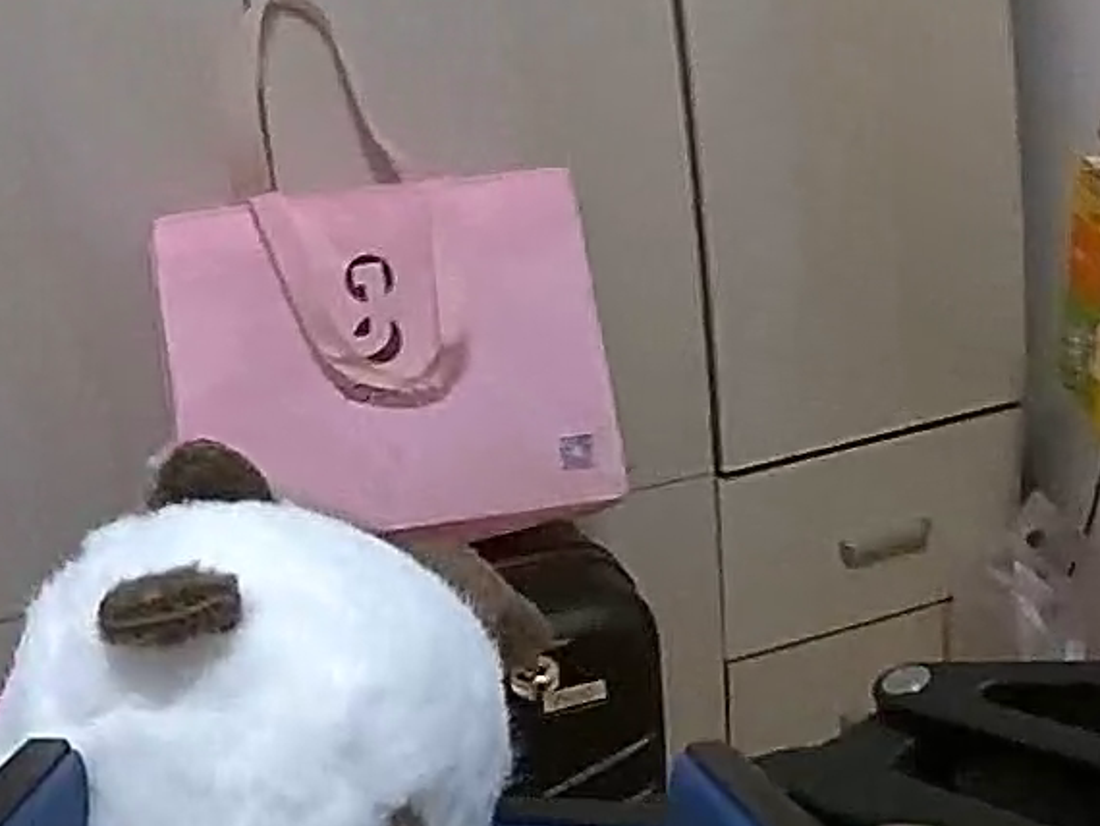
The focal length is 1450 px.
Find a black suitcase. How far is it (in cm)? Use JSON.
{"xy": [581, 761], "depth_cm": 101.2}
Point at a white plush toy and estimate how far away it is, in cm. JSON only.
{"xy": [271, 691], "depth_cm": 15.2}
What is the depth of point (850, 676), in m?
1.355
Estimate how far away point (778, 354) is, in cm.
123.9
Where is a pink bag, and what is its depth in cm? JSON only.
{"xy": [400, 344], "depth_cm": 103.6}
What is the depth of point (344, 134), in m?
1.102
